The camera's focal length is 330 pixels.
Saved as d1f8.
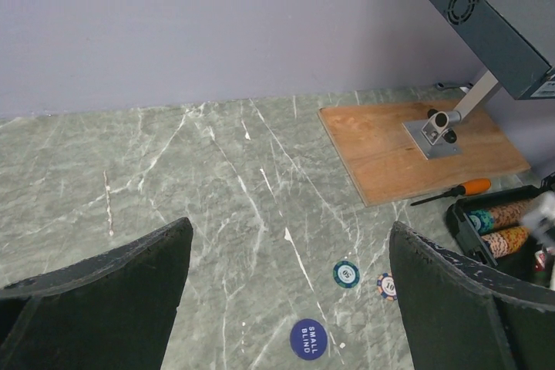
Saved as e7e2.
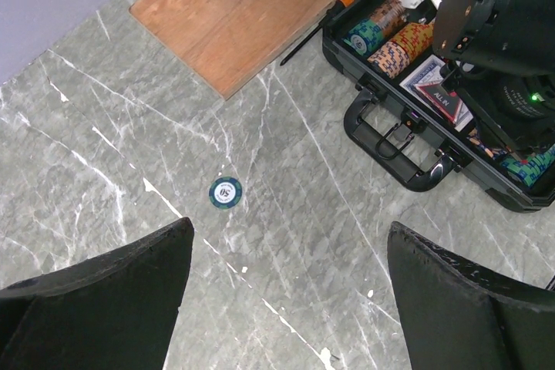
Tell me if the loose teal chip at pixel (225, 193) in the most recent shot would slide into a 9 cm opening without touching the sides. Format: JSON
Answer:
{"value": true}
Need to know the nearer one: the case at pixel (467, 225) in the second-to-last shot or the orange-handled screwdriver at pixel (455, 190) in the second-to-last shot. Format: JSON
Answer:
{"value": "case"}
